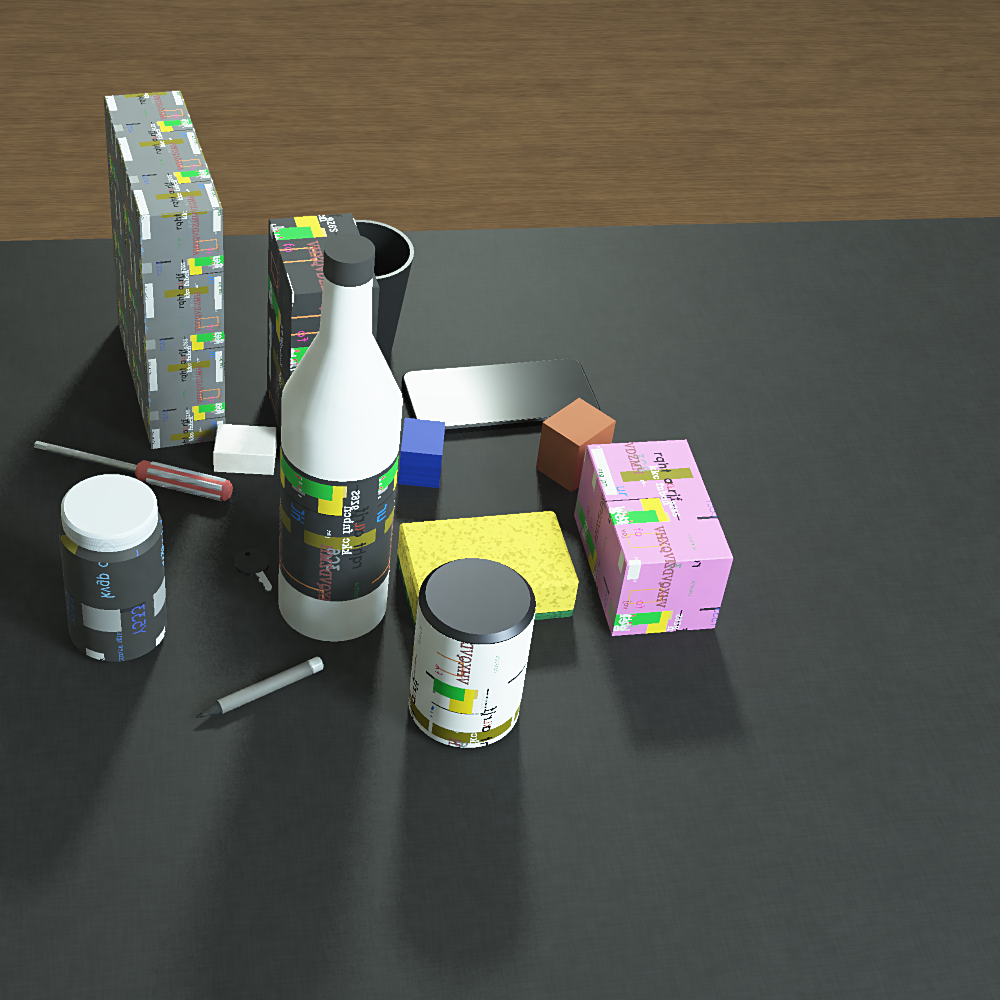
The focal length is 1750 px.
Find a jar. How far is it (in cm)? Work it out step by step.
Location: (113, 567)
Opposite edges: (105, 475), (123, 660)
Size in pixels = √((123 - 105)² + (660 - 475)²) = 186 px
True size ≈ 12.7 cm
Depth = focal length × true size / size in pixels = 1750 × 12.7 / 186 = 119.5 cm
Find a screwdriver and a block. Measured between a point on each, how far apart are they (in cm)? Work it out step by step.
Screwdriver: at (155, 473), depth ≈ 128.4 cm
Block: at (421, 452), depth ≈ 130.2 cm
Difference across the image ≈ 19.5 cm
Depth difference = 130.2 - 128.4 = 1.8 cm
Total distance = √(difference across the image² + depth difference²) = √(19.5² + 1.8²) = 19.6 cm
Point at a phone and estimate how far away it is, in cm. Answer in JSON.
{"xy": [496, 394], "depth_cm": 139.9}
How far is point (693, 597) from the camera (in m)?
1.22
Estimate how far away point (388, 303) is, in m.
1.37
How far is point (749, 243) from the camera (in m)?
1.61
